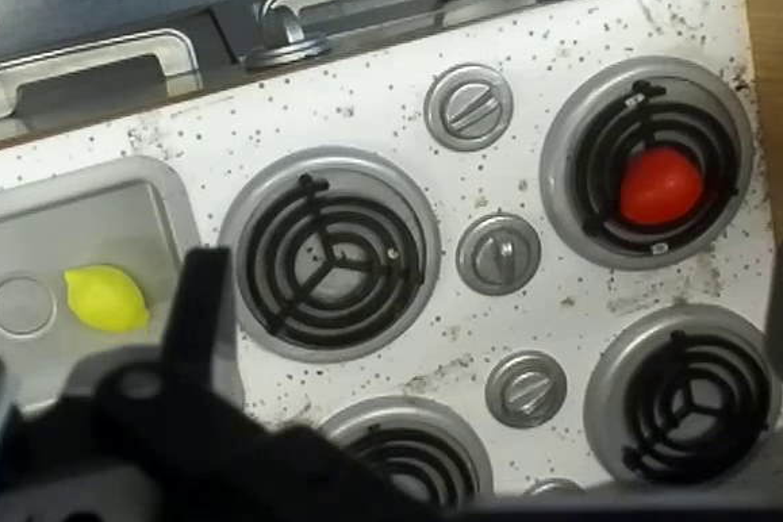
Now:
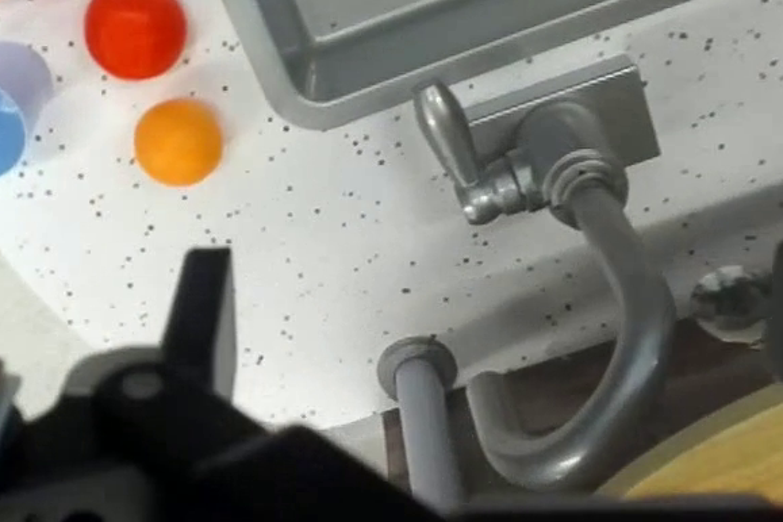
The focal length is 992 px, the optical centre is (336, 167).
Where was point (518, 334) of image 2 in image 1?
out of view
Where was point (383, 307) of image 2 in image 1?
out of view
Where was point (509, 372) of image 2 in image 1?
out of view
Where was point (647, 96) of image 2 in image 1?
hidden
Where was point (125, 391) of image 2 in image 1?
on the gripper
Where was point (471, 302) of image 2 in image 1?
out of view
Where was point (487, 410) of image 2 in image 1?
out of view
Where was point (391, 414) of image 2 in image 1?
out of view
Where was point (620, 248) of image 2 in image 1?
out of view
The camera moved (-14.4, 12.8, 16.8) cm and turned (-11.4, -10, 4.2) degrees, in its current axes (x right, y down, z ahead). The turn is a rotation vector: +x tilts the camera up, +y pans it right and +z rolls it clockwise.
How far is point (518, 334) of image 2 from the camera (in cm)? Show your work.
Match in image 1: out of view, so can't triangulate
Depth by eye ≈ 53.6 cm
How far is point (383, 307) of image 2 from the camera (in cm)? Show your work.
Match in image 1: out of view, so can't triangulate
Depth by eye ≈ 53.0 cm
